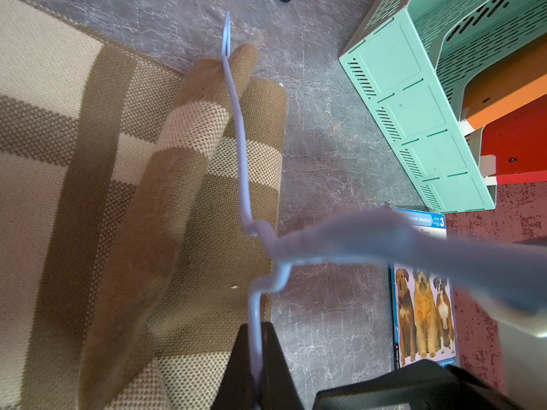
<question>Which one is less deep in the scene, the point at [335, 337] or the point at [402, 131]?
Options: the point at [402, 131] | the point at [335, 337]</question>
<answer>the point at [335, 337]</answer>
<question>Which is farther out, the point at [0, 241] or the point at [357, 63]?
Options: the point at [357, 63] | the point at [0, 241]</question>
<answer>the point at [357, 63]</answer>
<question>Estimate depth: the point at [379, 357].
Options: 69 centimeters | 31 centimeters | 46 centimeters</question>
<answer>31 centimeters</answer>
<question>Can you measure the point at [131, 307] to the point at [357, 63]?
Options: 37 centimeters | 19 centimeters</question>
<answer>37 centimeters</answer>
<question>How far back from the lens is the point at [478, 33]?
Options: 96 centimeters | 20 centimeters | 208 centimeters | 44 centimeters</question>
<answer>44 centimeters</answer>
<question>How far are the point at [478, 33] and the point at [0, 241] from each other?
Options: 68 centimeters | 109 centimeters | 26 centimeters | 42 centimeters</question>
<answer>68 centimeters</answer>
<question>Find the depth of the point at [131, 307].
Options: 11 centimeters | 18 centimeters | 6 centimeters</question>
<answer>11 centimeters</answer>
